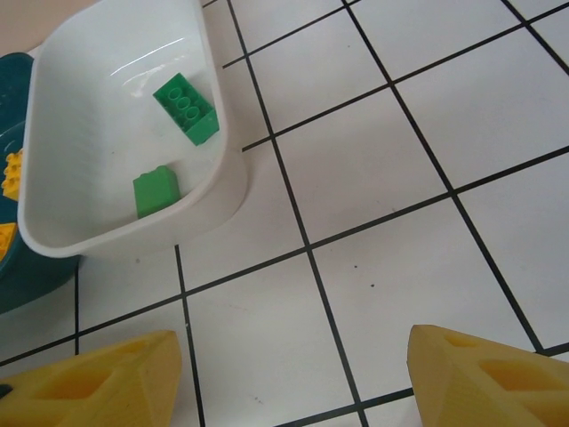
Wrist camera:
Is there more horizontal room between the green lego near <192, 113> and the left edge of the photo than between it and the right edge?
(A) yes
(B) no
B

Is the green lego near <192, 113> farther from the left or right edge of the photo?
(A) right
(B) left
A

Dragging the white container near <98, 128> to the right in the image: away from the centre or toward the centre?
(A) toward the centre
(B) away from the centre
A

